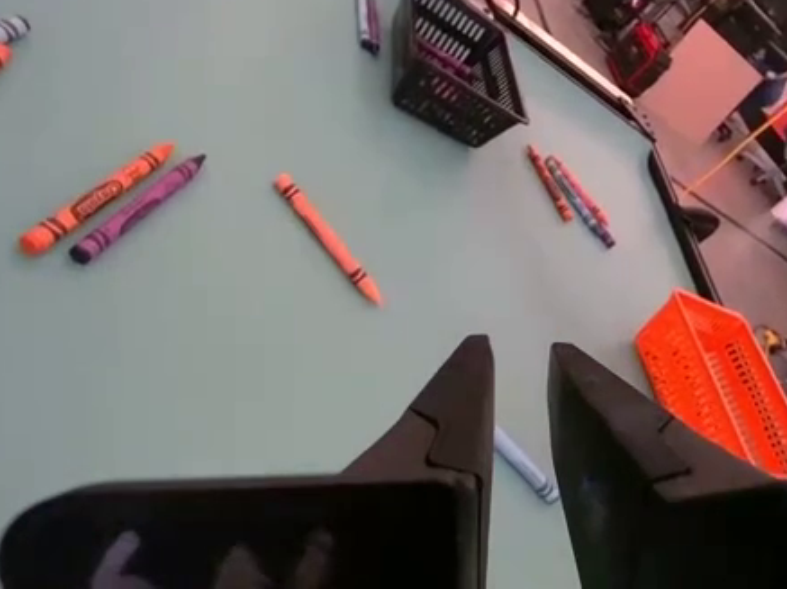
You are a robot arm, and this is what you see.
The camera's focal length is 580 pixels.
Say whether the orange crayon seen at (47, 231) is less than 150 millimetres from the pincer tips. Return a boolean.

False

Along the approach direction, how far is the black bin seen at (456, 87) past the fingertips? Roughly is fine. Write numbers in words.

Three hundred seventy millimetres.

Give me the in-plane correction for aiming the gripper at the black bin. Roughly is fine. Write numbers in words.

Left: twenty-eight millimetres, up: thirty millimetres.

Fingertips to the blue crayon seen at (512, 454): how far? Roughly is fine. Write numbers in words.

Two hundred twelve millimetres.

